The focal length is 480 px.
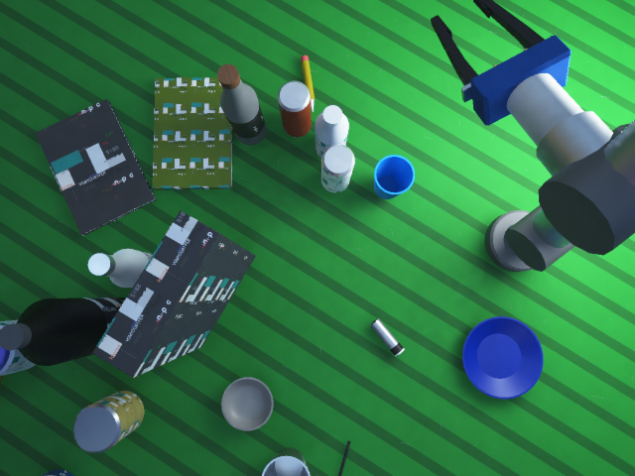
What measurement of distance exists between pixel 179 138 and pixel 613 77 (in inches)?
32.80

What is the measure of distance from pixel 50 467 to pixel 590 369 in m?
0.97

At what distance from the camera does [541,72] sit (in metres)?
0.49

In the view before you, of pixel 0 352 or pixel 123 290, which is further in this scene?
pixel 123 290

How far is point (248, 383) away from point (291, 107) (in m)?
0.48

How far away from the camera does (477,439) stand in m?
0.84

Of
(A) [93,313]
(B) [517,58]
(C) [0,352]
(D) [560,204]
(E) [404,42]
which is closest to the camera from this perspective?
(D) [560,204]

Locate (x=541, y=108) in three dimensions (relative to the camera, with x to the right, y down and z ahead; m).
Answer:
(0.219, -0.127, 0.469)

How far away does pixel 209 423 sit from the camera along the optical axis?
2.769 ft

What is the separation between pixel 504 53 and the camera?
0.92m

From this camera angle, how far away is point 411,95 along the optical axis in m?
0.91

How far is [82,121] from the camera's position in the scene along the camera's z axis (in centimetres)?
89.6

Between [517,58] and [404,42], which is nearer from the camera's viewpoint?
[517,58]

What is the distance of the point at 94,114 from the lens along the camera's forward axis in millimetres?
898

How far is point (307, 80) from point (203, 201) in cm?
29.8

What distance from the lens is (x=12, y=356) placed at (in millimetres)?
763

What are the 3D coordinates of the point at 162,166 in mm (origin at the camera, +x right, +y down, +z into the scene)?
(-286, -133, 884)

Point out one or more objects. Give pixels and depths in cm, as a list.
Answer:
- can [295,108]: 77.2 cm
- box [175,297]: 54.7 cm
